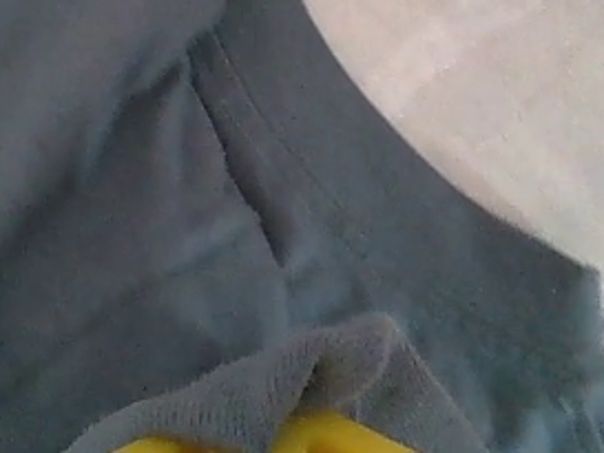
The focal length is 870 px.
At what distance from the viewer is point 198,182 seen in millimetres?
224

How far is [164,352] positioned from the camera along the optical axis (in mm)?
225

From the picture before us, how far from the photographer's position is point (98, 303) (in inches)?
8.94

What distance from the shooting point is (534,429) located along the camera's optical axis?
224 millimetres

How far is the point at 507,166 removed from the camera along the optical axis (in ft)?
0.73

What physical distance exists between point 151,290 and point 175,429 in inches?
5.66

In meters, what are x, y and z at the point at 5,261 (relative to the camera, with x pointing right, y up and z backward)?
(-0.078, -0.009, -0.226)

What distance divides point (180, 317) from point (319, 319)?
0.117 feet

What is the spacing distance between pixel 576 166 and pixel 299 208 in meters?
0.07

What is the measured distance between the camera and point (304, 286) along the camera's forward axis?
0.22 m

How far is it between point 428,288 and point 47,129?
0.349 ft

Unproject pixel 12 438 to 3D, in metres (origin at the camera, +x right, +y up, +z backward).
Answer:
(-0.076, -0.055, -0.229)

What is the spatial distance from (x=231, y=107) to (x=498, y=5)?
7.3 cm

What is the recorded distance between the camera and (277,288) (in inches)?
8.76

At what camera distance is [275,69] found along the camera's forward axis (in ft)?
0.73

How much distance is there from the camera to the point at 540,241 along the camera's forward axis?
0.22 meters

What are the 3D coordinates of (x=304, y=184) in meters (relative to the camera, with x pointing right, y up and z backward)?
(0.000, 0.011, -0.224)

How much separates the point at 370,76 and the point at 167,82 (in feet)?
0.17
